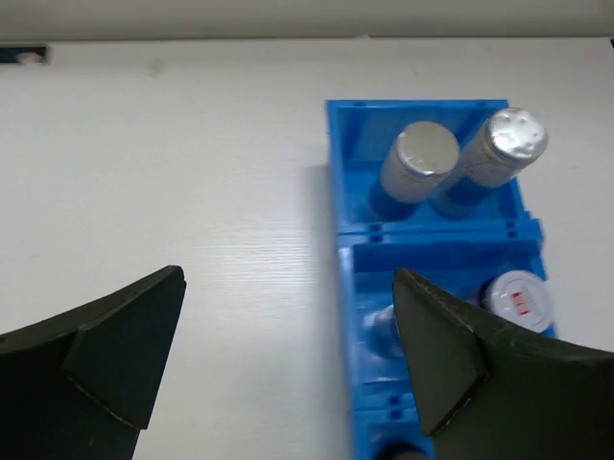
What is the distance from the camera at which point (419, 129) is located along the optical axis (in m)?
0.343

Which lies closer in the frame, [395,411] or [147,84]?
[395,411]

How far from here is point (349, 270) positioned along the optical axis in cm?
34.1

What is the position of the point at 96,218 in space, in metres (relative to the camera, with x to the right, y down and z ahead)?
(-0.252, -0.018, 0.463)

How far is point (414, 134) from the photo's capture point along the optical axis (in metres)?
0.341

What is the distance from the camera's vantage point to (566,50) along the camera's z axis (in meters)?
0.588

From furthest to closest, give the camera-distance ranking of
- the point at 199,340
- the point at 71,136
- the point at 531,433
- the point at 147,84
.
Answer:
1. the point at 147,84
2. the point at 71,136
3. the point at 199,340
4. the point at 531,433

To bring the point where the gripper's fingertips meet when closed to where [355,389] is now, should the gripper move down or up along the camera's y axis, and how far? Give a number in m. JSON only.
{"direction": "down", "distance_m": 0.112}

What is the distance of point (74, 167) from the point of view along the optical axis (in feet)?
1.588

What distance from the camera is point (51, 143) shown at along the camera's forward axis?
493 mm

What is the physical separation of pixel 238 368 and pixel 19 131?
427 mm

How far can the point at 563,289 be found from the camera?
462 mm

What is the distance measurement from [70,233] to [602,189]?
27.55 inches

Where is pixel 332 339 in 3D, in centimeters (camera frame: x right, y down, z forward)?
(3.7, 12.1, 43.0)

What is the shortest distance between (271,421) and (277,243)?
19.8cm

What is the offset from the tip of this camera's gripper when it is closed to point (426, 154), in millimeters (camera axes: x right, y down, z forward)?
(118, -87, 186)

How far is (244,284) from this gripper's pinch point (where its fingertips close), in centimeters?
30.5

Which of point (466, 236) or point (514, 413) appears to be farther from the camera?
point (466, 236)

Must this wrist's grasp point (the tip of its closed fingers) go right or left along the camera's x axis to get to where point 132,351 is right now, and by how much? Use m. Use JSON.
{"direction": "left", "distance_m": 0.042}

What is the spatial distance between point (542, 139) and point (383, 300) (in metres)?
0.232

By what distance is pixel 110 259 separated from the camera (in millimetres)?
447

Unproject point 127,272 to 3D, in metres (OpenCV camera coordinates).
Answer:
(-0.204, 0.046, 0.443)

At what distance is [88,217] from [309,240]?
27.5cm

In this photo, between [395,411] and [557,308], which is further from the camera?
[557,308]

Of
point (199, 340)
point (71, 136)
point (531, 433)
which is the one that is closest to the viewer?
point (531, 433)

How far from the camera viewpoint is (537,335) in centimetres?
8.1

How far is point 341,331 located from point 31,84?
0.539 meters
